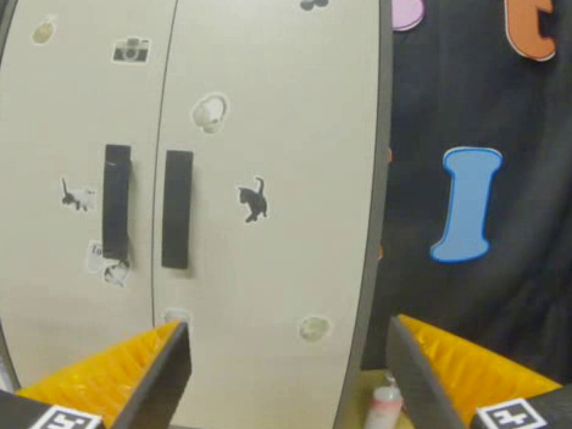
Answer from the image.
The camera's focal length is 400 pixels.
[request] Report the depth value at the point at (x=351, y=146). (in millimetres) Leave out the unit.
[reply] 451
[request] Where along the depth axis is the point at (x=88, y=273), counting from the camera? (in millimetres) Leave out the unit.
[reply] 475
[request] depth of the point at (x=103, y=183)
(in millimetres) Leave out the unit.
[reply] 450
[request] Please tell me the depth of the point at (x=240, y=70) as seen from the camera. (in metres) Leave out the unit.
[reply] 0.431
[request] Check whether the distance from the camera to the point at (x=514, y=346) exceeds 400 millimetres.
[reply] Yes.
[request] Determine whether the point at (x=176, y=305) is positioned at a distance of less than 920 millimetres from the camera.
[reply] Yes.
